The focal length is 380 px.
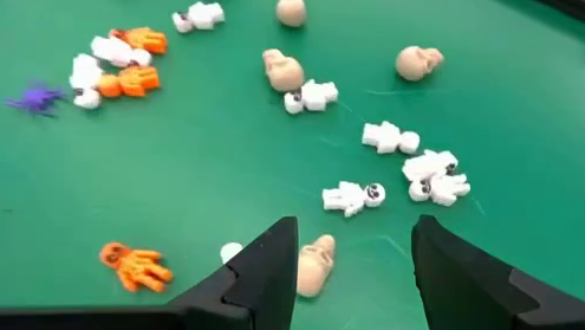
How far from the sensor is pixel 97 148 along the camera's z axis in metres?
0.240

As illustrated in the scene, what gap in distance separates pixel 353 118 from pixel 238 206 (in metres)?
0.095

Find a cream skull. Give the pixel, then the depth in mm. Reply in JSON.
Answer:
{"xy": [317, 264], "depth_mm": 194}

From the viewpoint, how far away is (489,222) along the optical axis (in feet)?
0.738

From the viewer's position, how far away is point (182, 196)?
22.5 cm

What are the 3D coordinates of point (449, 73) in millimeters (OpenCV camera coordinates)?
(116, -67, 276)

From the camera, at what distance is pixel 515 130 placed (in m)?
0.256

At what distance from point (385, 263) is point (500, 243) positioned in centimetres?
7.2

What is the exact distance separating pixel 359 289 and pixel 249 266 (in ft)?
0.483

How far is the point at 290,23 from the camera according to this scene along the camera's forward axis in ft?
0.924

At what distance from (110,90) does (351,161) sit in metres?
0.158

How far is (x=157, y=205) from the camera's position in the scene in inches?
8.78

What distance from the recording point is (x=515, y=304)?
2.29 inches

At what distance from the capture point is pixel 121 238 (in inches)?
8.46

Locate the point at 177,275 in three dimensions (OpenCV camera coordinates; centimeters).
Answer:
(-6.0, 5.8, 20.6)
